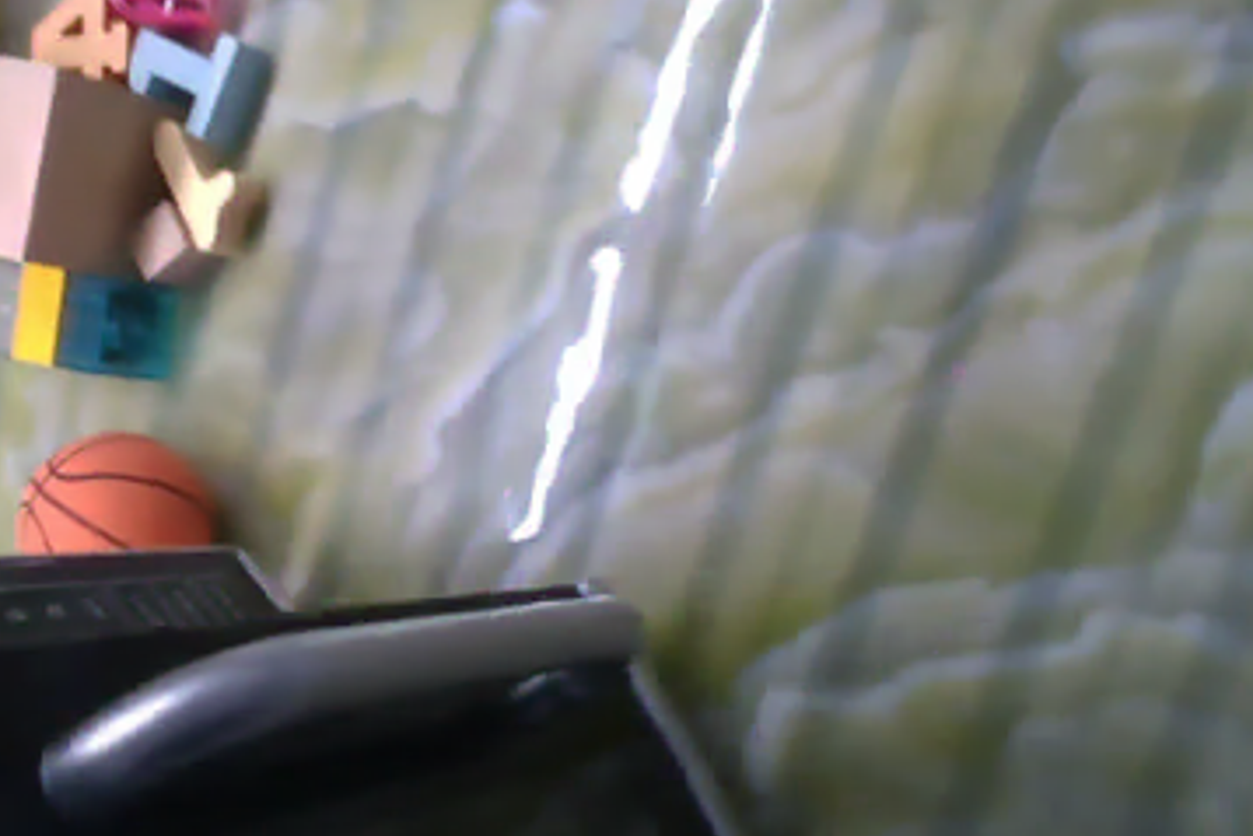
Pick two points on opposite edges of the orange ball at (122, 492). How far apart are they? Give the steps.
Actual size ≈ 5.5 cm
Endpoints: (24, 497), (205, 488)
Apparent size = √((205 - 24)² + (497 - 488)²) = 181 px
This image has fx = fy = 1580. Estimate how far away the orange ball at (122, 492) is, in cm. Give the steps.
Distance from the camera = focal length × actual size / apparent size = 1580 × 5.5 / 181 = 48.0 cm
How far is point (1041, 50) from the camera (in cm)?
38.6
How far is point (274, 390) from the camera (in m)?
0.510
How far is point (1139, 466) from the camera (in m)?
0.371
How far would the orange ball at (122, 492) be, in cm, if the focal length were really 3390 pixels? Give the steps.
Distance from the camera = focal length × actual size / apparent size = 3390 × 5.5 / 181 = 103.0 cm
